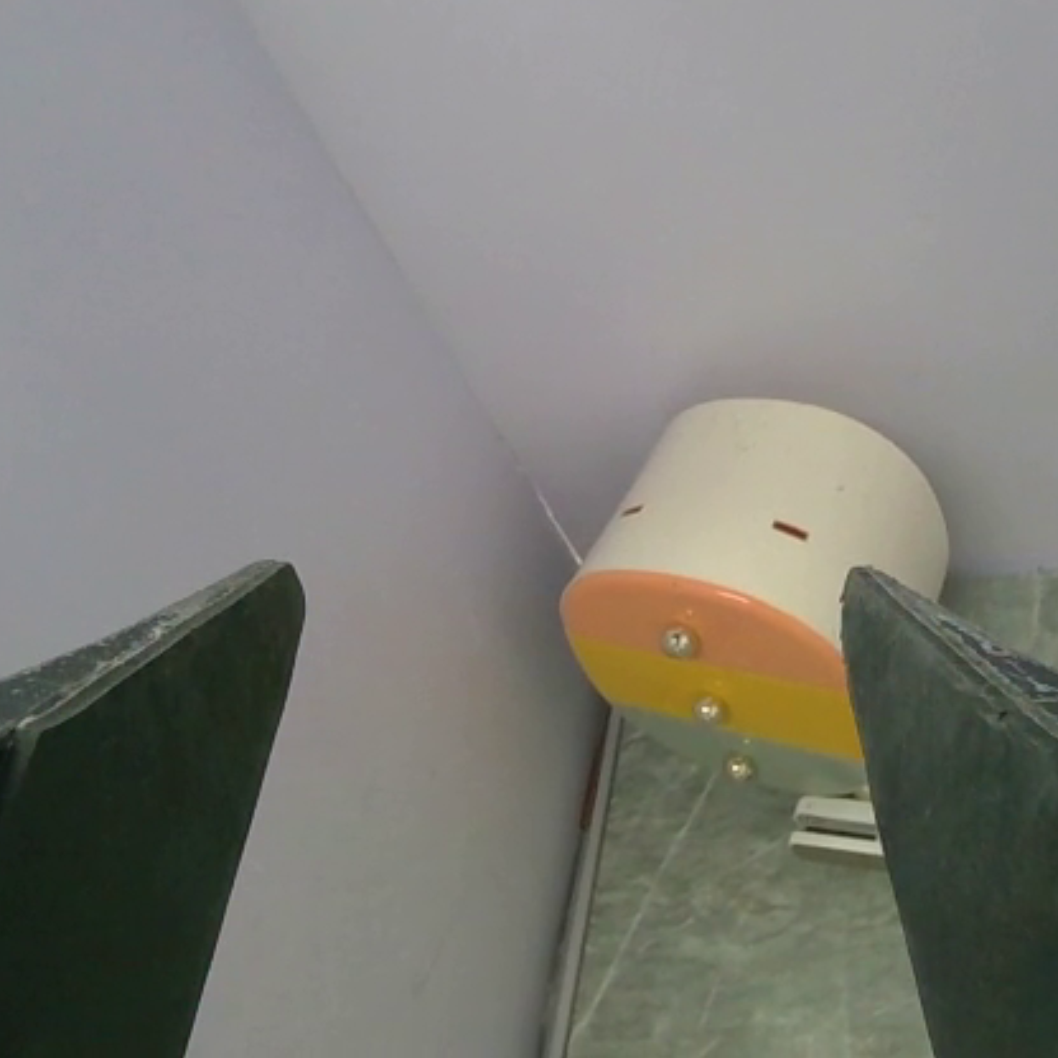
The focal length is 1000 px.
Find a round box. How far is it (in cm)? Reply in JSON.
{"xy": [703, 604], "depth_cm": 59.5}
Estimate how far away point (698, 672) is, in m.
0.654
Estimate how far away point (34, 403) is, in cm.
41.5
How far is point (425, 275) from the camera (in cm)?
70.4
